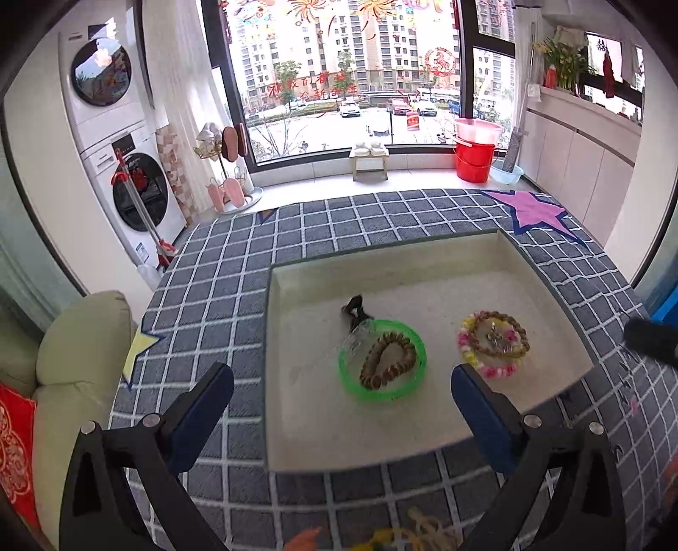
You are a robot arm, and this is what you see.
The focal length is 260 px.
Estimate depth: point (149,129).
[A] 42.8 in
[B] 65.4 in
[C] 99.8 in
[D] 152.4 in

[A]

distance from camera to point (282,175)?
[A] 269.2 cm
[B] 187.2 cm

[B]

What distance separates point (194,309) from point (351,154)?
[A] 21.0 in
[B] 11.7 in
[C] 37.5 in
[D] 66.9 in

[D]

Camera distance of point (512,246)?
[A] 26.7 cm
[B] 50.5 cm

[A]

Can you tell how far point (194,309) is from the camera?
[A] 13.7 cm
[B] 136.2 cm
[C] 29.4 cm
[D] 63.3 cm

[C]

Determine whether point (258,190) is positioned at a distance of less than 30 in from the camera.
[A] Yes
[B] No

[B]

